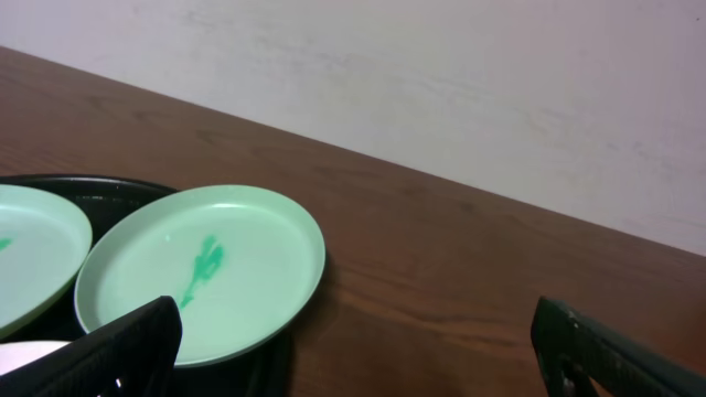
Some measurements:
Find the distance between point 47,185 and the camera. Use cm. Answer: 33.8
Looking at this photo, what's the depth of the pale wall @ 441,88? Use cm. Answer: 53.9
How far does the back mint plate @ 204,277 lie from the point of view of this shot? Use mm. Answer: 286
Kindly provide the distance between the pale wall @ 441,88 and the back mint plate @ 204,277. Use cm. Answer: 42.6
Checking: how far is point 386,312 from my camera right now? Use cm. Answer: 32.6
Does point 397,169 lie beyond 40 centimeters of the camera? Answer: yes
